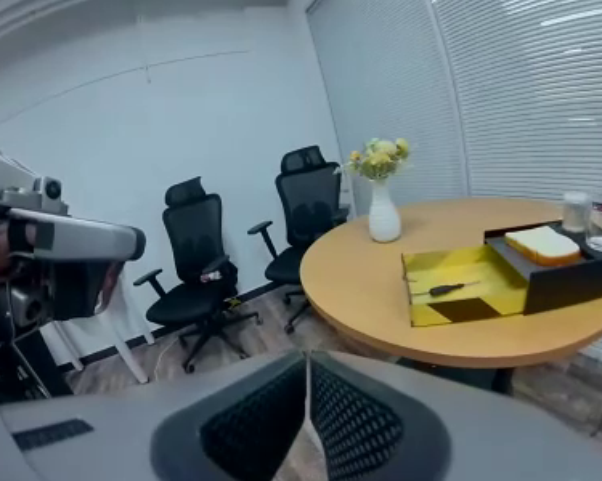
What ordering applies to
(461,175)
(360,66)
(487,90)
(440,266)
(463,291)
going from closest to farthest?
(463,291) < (440,266) < (487,90) < (461,175) < (360,66)

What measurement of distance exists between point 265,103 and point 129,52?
125.6cm

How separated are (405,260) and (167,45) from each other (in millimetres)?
2380

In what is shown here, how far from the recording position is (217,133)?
5.985 ft

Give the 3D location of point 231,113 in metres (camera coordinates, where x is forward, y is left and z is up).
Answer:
(1.838, 0.581, 1.057)

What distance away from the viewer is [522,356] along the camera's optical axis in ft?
0.81

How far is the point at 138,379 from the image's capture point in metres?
1.35

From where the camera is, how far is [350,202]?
2114 mm

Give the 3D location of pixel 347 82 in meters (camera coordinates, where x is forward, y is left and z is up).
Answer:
(1.629, -0.347, 1.211)

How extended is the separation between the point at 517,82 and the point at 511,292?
101.9 cm

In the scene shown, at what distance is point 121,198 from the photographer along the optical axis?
5.351 feet

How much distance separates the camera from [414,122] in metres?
1.26

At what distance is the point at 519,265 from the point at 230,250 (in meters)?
1.95

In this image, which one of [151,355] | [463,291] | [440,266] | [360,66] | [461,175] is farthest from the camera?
[151,355]

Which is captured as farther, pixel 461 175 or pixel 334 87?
pixel 334 87

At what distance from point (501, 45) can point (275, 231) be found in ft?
6.47

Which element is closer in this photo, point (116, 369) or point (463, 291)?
point (463, 291)

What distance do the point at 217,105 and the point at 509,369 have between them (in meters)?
2.49

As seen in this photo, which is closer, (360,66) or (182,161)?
(360,66)

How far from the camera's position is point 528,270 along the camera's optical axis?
31.1 centimetres

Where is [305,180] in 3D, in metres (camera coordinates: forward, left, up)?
(1.762, -0.034, 0.448)

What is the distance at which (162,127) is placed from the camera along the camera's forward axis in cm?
166.7

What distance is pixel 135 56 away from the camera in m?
1.47
